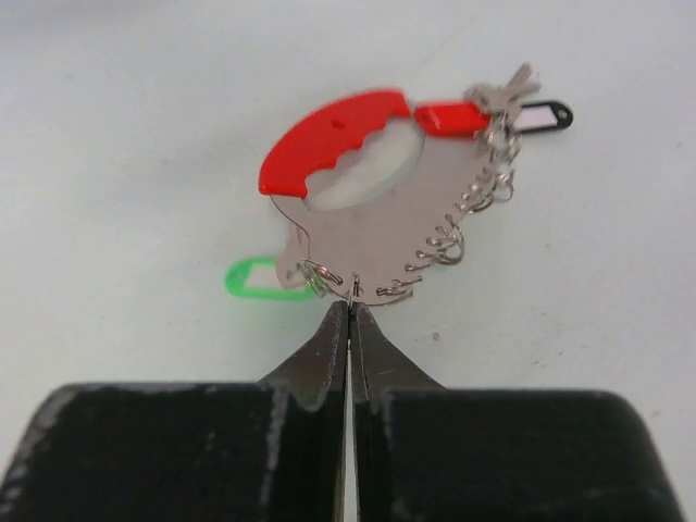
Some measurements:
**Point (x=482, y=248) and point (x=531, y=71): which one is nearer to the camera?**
point (x=482, y=248)

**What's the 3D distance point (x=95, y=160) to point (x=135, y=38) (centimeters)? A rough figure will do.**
7 cm

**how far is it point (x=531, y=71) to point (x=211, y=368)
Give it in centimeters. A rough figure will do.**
26 cm

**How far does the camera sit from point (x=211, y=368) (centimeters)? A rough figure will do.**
19 cm

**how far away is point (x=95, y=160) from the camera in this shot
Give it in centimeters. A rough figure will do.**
21 cm

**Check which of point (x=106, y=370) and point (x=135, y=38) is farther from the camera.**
point (x=135, y=38)

